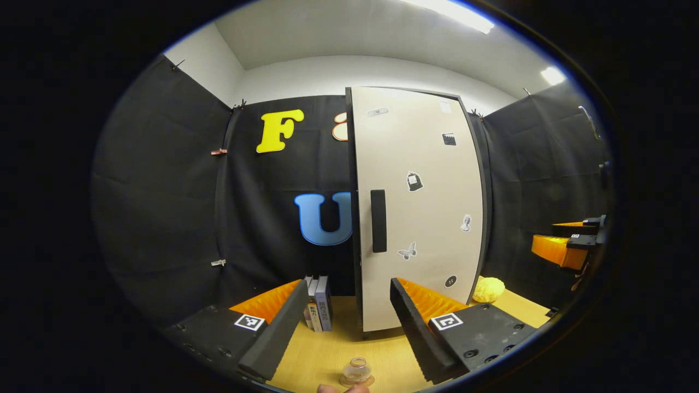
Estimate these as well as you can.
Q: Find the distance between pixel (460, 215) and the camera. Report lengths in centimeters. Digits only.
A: 41.5
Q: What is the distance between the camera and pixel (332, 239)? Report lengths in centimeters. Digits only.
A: 92.9
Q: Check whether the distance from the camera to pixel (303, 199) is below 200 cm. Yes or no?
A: Yes.
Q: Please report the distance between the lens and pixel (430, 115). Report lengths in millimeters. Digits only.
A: 422
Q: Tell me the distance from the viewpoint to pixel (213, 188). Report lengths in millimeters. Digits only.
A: 779
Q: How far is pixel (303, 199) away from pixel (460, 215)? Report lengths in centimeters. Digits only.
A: 75.6
